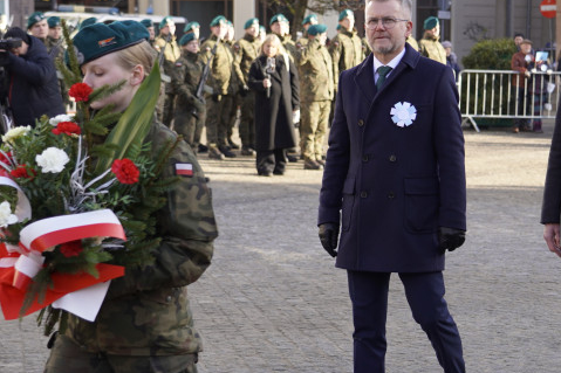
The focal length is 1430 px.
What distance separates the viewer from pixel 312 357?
8.18m

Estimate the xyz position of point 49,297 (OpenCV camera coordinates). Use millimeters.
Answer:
(-652, 315, 4070)

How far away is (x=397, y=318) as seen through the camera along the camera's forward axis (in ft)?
30.8

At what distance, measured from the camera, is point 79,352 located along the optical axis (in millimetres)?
4383

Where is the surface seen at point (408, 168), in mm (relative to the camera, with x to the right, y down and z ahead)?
(561, -77, 6248)

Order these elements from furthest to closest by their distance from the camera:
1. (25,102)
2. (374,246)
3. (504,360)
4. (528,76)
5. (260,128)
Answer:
(528,76) → (260,128) → (25,102) → (504,360) → (374,246)

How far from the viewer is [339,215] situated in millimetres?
6486

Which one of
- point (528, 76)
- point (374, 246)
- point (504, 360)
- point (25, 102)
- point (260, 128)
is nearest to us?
point (374, 246)

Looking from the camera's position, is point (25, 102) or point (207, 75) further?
point (207, 75)

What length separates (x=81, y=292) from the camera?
406cm

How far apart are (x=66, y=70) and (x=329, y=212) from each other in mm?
2378

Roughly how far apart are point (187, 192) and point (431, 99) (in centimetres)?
226

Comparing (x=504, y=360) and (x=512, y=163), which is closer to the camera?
(x=504, y=360)

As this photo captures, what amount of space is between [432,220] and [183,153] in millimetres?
2124

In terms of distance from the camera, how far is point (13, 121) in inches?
555

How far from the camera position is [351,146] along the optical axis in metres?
6.43

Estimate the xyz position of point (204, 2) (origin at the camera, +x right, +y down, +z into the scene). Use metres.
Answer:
(-2.56, -6.20, 48.34)

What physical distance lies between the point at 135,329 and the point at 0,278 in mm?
451

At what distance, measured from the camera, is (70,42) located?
14.3ft

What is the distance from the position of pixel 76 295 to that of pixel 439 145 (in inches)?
102

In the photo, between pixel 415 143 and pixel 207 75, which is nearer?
pixel 415 143

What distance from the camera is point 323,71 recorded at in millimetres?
20749

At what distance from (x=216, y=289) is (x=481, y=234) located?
3.97 metres
